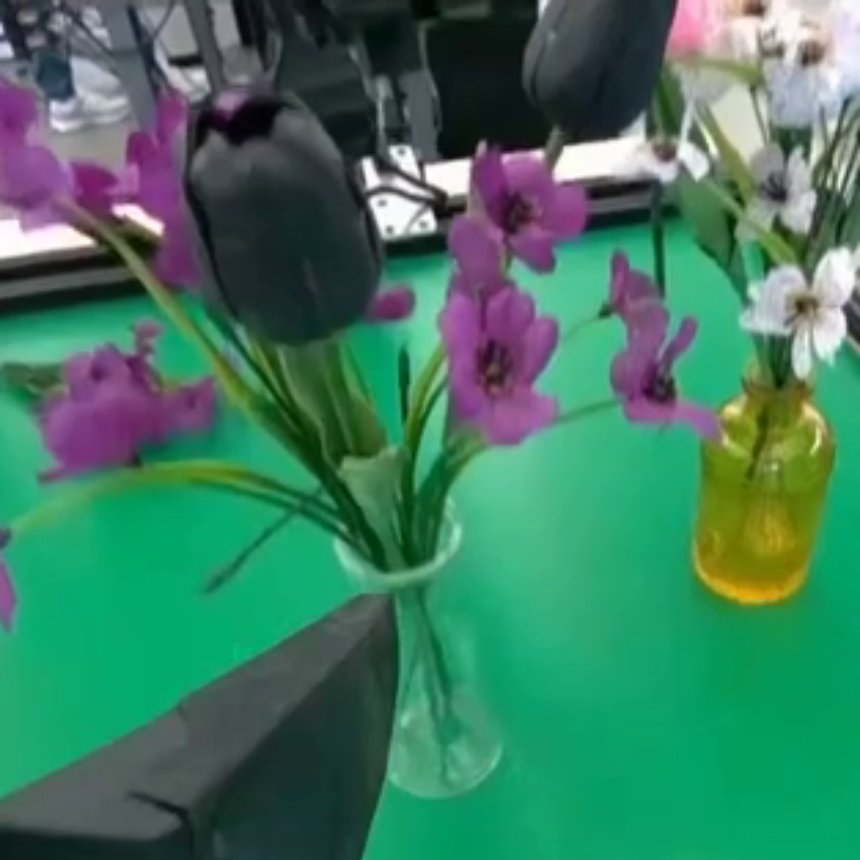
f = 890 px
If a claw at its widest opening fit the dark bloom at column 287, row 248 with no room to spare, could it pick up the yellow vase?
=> no
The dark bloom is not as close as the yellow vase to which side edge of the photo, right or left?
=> right
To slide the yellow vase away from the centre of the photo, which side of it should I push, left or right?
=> left
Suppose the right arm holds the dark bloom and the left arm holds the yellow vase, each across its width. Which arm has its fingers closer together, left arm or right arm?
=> right arm
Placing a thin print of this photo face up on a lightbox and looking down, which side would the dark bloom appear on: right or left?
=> left
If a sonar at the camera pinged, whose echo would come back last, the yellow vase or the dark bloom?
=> the yellow vase
